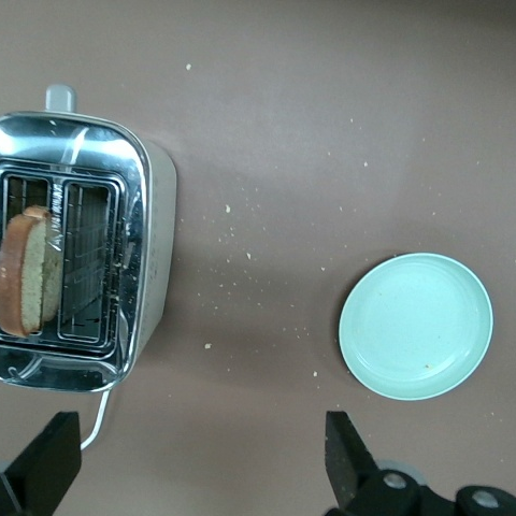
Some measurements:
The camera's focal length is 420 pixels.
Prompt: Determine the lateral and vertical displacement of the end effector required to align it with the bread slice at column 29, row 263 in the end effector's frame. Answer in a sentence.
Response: You'd move 5.8 in left and 1.8 in up.

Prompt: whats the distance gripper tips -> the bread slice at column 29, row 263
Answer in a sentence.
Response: Distance is 8.9 in.

